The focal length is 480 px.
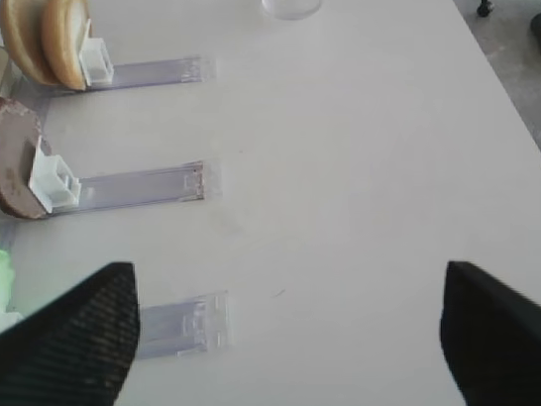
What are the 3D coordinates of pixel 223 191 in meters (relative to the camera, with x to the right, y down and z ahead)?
(-0.039, -0.009, 0.402)

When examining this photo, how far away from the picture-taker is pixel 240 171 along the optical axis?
0.415 m

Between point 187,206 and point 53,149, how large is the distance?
14.5 cm

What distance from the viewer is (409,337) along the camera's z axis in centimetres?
32.1

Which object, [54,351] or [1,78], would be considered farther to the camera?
[1,78]

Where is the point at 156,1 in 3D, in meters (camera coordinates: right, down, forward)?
(-0.135, -0.239, 0.577)

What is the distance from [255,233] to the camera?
376mm

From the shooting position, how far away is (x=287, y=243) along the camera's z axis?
0.370m

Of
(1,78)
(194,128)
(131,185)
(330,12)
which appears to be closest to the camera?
(131,185)

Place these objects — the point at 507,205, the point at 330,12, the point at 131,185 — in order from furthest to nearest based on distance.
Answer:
1. the point at 330,12
2. the point at 131,185
3. the point at 507,205

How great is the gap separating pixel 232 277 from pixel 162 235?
2.70 inches

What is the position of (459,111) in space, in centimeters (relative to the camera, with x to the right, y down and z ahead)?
(17.6, -8.5, 44.3)

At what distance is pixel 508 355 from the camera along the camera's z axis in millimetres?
89

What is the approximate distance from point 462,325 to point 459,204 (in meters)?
0.295

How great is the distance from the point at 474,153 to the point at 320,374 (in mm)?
232

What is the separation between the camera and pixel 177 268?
362mm

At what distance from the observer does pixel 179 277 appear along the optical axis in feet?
1.173

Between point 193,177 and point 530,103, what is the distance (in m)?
1.515

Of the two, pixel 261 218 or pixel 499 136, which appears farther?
pixel 499 136

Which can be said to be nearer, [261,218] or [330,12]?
[261,218]

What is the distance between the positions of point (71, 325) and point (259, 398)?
237 mm

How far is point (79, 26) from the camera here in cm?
44.4

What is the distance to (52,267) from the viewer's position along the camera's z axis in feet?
1.209
